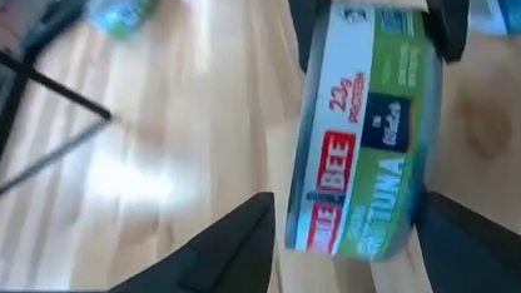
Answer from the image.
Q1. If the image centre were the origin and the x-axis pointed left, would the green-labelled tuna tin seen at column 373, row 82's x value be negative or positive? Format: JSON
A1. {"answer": "negative"}

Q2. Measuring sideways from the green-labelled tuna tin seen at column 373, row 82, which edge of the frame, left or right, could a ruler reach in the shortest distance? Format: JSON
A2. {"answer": "right"}

